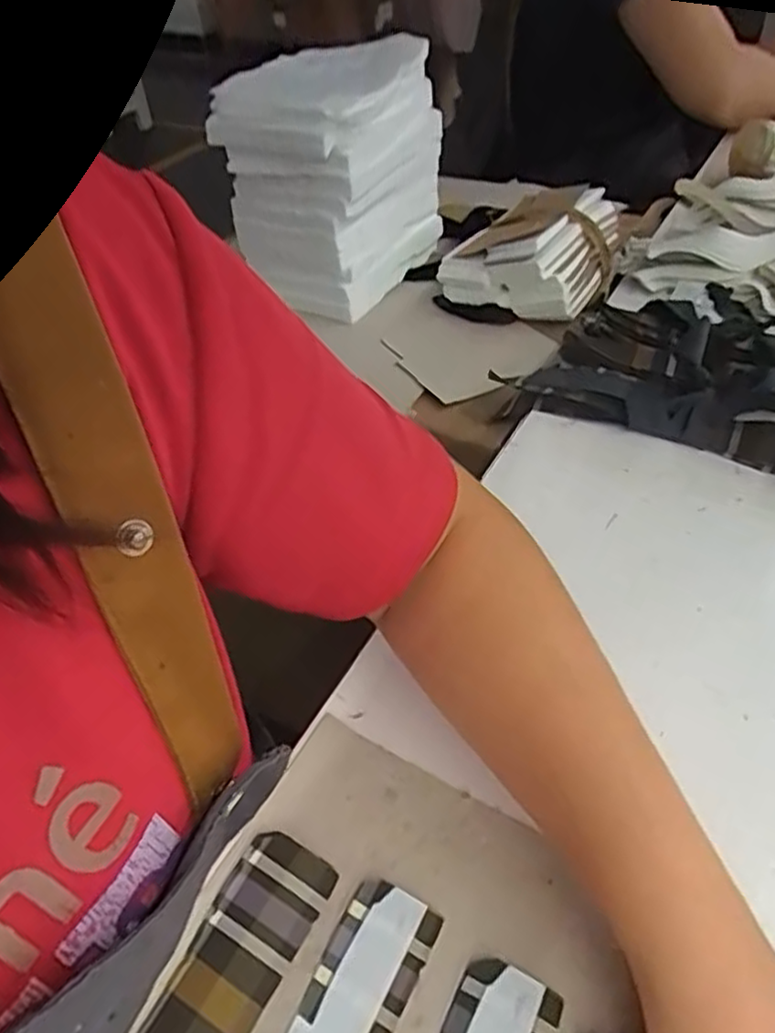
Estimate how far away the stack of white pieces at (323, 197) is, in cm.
69.7
